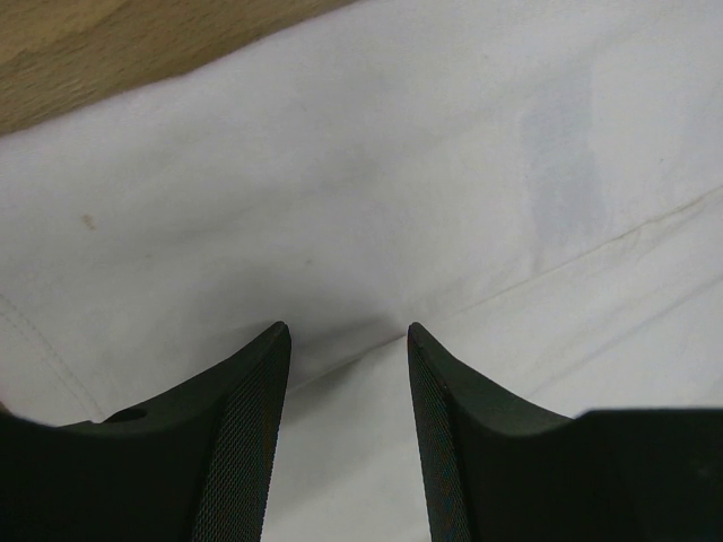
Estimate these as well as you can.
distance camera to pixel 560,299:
0.185 meters
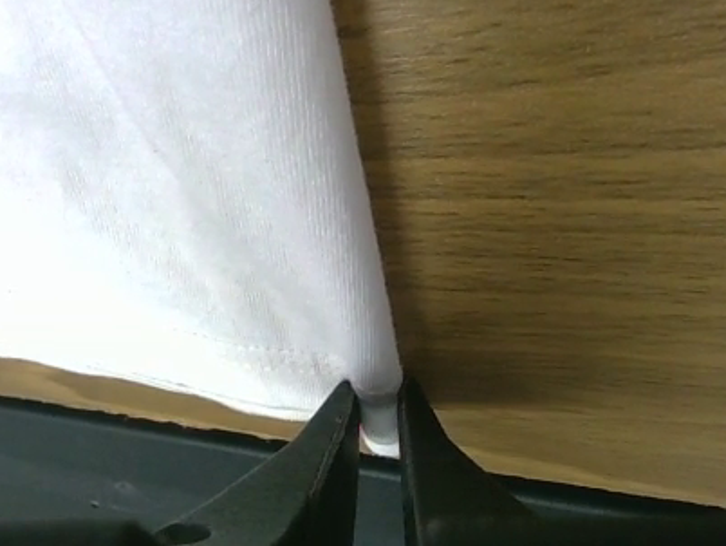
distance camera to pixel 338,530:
0.110 meters
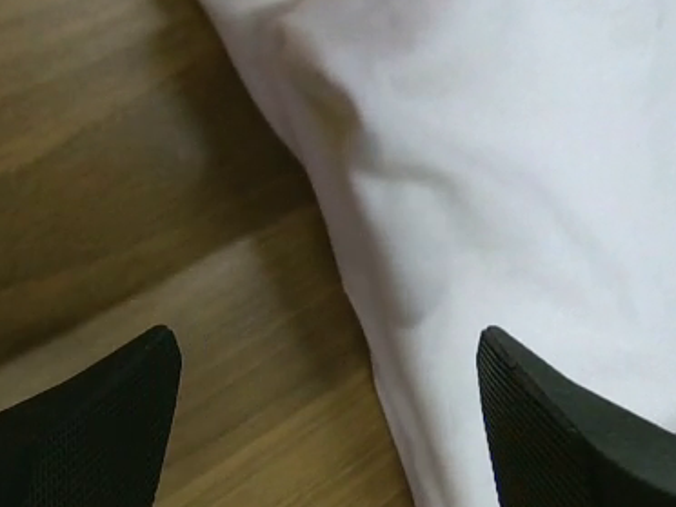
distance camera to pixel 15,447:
0.085 meters
